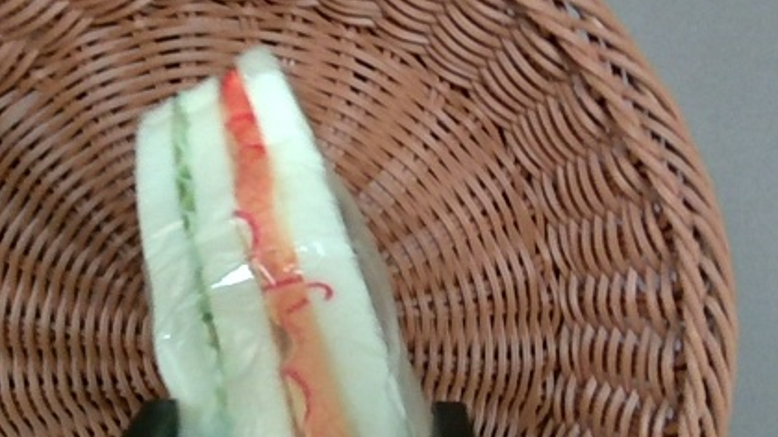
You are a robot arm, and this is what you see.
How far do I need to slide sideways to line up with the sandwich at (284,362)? left: 5 millimeters
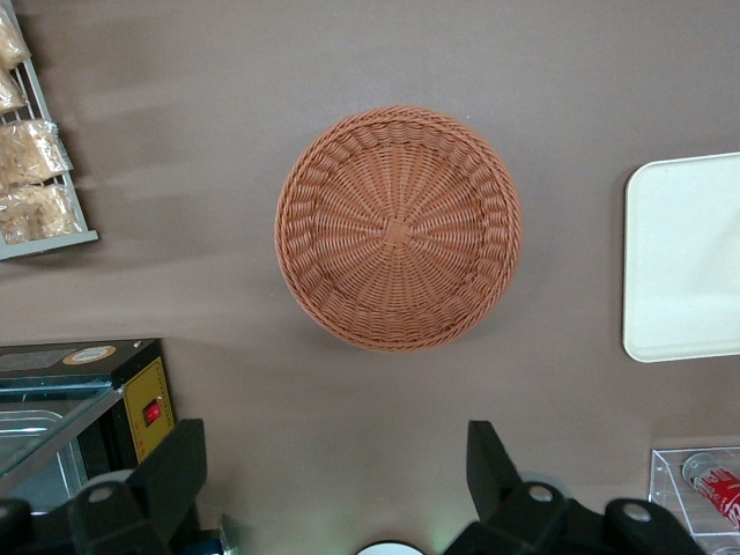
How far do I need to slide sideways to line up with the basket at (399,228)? right: 48 millimeters
